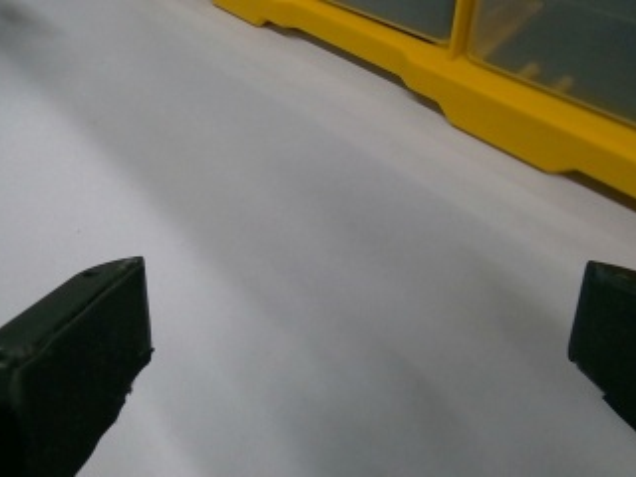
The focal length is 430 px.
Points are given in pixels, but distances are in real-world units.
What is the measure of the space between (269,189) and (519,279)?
0.345 ft

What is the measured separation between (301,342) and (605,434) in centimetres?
9.3

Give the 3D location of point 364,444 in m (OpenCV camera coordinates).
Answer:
(0.014, 0.061, 0.127)

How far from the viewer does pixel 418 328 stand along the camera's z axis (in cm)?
14.6

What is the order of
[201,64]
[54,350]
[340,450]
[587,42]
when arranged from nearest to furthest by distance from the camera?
[54,350] < [340,450] < [587,42] < [201,64]

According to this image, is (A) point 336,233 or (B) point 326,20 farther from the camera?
(B) point 326,20

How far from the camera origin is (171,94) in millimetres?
235

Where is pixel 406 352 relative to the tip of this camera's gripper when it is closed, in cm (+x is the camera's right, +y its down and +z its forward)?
(2.1, 3.1, 2.9)

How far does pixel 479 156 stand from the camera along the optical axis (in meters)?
0.187

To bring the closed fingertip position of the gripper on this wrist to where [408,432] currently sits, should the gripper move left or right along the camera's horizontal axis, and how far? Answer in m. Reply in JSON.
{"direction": "right", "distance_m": 0.019}

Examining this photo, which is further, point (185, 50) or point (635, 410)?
point (185, 50)

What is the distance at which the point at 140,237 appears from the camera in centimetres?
18.1

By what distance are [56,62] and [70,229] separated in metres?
0.144

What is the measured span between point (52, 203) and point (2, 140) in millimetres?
67

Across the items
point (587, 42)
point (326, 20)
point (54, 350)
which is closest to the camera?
point (54, 350)

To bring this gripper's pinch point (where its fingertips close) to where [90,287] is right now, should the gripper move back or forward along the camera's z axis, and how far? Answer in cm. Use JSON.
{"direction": "back", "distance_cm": 3.9}

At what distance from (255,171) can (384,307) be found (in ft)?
0.283

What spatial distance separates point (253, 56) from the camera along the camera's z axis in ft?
0.809

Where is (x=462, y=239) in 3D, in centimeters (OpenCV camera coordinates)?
(5.5, 0.0, 16.4)

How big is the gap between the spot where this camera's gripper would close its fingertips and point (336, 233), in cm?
6.0

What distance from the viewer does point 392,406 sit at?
13.3 cm

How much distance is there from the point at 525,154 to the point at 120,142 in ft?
0.625

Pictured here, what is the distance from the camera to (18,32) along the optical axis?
29.5cm

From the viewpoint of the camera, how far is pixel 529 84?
173 mm

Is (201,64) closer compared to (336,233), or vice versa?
(336,233)

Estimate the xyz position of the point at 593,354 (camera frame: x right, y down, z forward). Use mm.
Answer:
(53, 23, 83)

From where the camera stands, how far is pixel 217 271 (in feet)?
0.549
